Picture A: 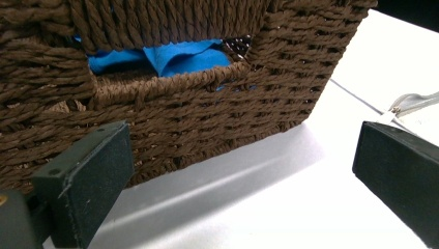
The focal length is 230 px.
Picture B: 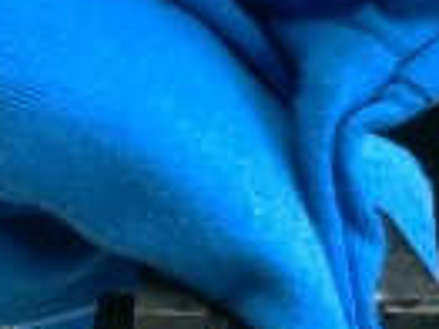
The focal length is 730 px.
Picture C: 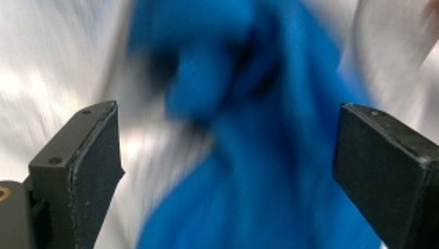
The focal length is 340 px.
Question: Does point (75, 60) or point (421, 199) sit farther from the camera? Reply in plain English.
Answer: Point (75, 60) is further.

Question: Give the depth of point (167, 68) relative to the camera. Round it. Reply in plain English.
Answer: The depth is 7 in.

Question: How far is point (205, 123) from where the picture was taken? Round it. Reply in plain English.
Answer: Maybe 7 in.

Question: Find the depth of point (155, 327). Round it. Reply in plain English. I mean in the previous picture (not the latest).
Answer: About 3 in from the camera.

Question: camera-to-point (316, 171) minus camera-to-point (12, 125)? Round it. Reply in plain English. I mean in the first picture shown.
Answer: 3 in behind.

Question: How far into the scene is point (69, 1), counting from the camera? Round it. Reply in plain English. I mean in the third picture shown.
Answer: 7 in or so.

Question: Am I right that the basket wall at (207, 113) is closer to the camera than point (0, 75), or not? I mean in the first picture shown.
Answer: No

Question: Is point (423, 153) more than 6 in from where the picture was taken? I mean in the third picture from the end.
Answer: No

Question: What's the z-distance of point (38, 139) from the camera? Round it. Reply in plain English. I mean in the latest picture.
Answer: Somewhere near 6 in.

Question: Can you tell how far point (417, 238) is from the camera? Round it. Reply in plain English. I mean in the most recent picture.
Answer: Point (417, 238) sits about 3 in away.

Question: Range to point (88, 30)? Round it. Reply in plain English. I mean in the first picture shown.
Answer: 3 in.

